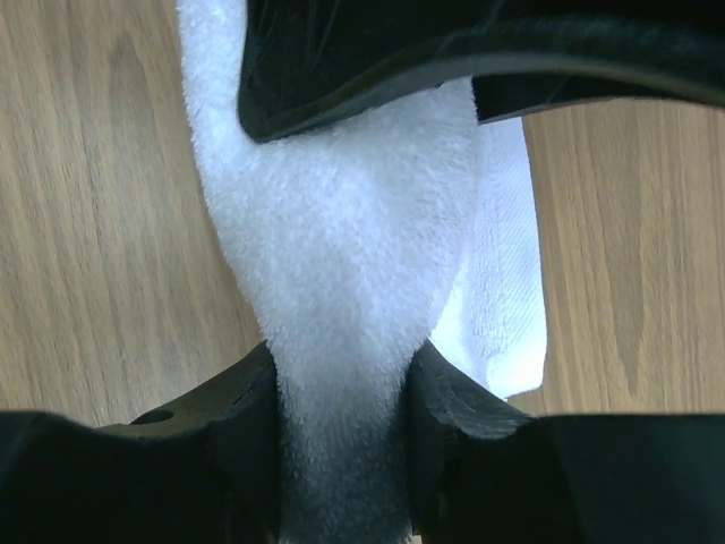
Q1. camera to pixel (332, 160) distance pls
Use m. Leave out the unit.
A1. 0.111

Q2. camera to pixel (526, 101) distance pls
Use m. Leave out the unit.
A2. 0.125

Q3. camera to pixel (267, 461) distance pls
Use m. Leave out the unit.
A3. 0.094

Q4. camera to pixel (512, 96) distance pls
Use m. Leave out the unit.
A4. 0.128

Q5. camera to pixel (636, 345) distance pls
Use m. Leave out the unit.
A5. 0.214

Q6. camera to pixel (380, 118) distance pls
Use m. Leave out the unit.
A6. 0.112

